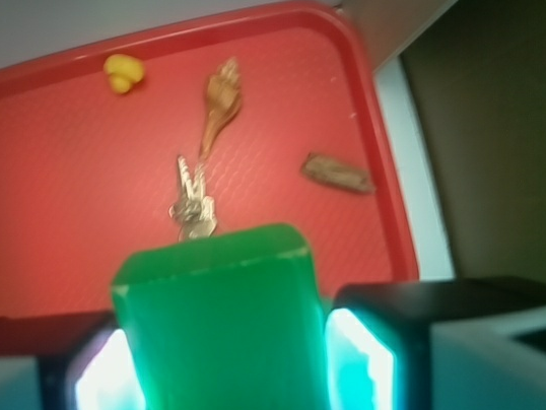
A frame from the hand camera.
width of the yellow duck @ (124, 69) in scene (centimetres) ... 3
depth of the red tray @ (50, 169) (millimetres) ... 296
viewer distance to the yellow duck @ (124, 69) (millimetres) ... 282
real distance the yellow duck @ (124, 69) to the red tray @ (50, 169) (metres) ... 0.11
